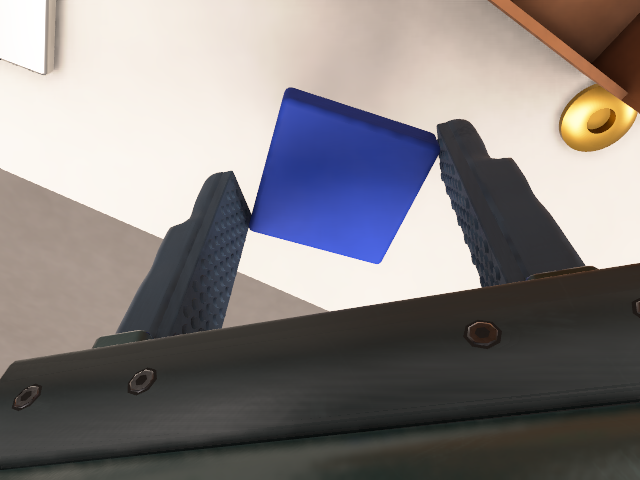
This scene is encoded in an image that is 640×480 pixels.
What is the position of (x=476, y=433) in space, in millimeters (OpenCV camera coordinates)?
(17, 21, 48)

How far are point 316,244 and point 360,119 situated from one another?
0.047 meters

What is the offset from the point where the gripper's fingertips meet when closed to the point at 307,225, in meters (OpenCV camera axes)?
(-0.010, 0.018, -0.001)

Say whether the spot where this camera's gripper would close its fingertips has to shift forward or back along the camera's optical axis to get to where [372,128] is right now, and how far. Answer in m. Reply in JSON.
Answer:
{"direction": "back", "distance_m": 0.022}

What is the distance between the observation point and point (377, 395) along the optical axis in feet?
0.181

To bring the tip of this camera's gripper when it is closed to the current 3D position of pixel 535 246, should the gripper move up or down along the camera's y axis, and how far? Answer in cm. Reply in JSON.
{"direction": "down", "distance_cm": 2.4}

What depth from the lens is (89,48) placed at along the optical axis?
189mm

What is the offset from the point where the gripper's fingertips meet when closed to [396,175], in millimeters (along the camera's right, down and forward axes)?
(18, 3, -14)

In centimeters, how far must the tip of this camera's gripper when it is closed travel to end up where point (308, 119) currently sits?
2.8

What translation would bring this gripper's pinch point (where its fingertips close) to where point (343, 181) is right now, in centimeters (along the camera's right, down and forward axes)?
(0.2, 0.4, -1.2)

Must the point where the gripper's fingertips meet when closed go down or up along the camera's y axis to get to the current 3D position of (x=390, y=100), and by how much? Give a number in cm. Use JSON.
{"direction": "up", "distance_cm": 4.0}

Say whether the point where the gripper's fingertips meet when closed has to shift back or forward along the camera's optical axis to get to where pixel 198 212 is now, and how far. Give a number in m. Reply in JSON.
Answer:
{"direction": "back", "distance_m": 0.019}

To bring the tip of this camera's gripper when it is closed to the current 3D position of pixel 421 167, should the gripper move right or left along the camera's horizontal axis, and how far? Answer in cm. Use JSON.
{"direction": "right", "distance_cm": 2.6}

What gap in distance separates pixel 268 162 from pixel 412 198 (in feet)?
0.156

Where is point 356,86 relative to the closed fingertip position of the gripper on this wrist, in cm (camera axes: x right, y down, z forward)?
(1.0, -4.5, 4.4)

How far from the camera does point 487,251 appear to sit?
9.3 centimetres

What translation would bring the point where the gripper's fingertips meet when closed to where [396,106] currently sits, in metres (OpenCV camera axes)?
(0.029, -0.038, 0.049)

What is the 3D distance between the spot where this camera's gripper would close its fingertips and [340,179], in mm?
13

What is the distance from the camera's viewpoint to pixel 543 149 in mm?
211

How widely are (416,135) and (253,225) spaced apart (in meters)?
0.061
